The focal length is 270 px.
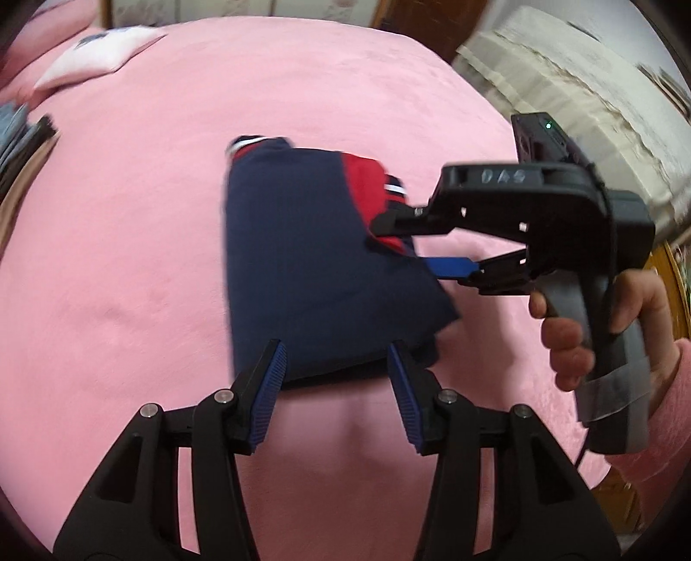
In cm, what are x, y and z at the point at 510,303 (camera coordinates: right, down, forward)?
(22.2, 3.3, 29.6)

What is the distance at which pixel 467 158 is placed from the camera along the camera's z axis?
16.50 inches

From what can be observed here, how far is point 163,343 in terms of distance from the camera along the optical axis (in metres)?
0.198

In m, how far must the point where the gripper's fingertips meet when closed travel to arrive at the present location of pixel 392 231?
0.089

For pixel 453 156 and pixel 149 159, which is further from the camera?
pixel 453 156

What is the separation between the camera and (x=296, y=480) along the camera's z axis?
16.3 centimetres

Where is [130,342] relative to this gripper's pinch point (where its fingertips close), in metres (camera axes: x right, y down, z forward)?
(-0.200, 0.026, 0.057)

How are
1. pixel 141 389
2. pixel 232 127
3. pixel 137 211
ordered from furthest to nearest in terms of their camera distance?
1. pixel 232 127
2. pixel 137 211
3. pixel 141 389

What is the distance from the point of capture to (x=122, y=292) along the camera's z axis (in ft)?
0.667

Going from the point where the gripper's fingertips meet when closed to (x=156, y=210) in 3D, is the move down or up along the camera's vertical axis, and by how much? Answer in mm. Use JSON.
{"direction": "up", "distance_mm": 116}

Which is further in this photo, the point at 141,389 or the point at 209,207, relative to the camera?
the point at 209,207

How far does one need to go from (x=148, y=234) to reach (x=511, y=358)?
44.5cm

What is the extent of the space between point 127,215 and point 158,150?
125mm

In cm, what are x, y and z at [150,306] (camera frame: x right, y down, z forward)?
(-18.5, 2.7, 20.7)

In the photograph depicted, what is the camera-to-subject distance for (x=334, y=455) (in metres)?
0.181

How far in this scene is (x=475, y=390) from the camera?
0.236 meters

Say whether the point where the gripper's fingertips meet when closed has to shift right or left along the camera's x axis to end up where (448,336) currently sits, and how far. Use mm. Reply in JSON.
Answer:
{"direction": "right", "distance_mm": 112}

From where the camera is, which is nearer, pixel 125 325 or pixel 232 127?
pixel 125 325

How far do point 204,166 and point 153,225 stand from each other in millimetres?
105

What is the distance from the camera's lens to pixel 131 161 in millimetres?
272

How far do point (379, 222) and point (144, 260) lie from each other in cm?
23.9

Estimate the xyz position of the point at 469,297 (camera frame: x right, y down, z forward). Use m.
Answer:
(0.149, 0.021, 0.285)

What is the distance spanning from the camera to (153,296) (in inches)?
8.34

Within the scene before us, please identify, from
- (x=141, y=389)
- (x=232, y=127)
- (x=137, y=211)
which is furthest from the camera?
(x=232, y=127)

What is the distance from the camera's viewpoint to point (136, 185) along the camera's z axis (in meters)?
0.258

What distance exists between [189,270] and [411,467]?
27.9 centimetres

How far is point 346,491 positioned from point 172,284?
245mm
